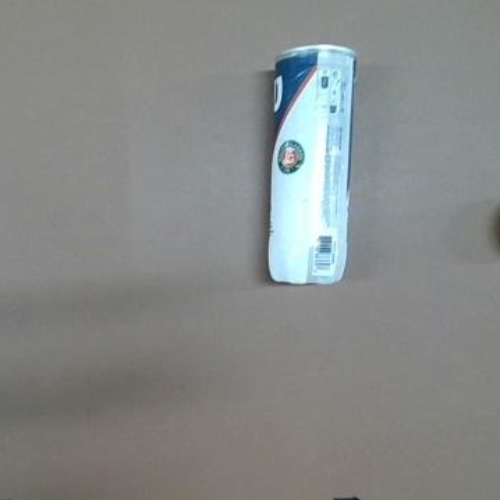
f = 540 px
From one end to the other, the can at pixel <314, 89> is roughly 21.0 cm.
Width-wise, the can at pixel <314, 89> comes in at 7.1 cm.
